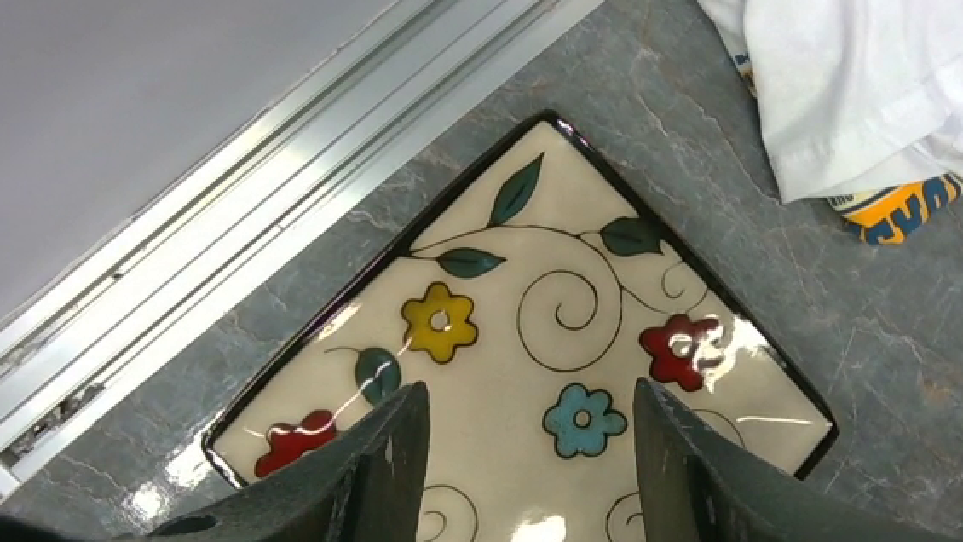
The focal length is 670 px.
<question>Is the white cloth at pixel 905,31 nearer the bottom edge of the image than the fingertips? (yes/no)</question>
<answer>No.</answer>
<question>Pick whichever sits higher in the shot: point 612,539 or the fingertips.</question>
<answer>The fingertips are higher in the shot.</answer>
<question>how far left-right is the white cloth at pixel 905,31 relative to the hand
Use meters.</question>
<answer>Something like 0.166 meters to the right.</answer>
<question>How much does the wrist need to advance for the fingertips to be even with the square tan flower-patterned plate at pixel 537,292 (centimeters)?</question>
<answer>Something like 12.0 centimeters.</answer>
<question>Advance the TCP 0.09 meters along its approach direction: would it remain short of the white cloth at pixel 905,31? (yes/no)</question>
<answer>Yes</answer>
